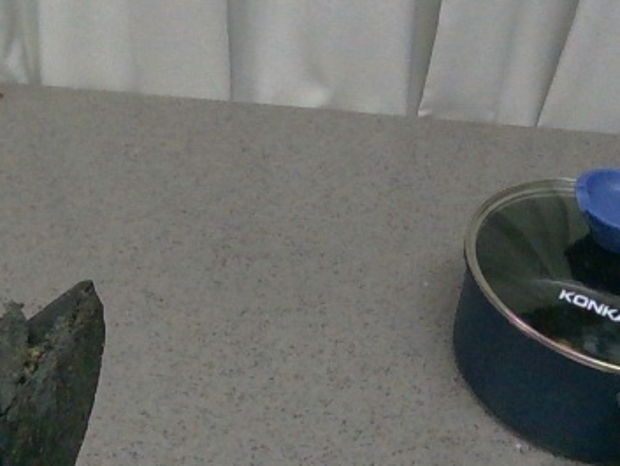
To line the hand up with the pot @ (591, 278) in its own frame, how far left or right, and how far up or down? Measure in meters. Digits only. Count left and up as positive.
-0.136, -0.172
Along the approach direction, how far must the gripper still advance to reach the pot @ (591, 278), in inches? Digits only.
8.9
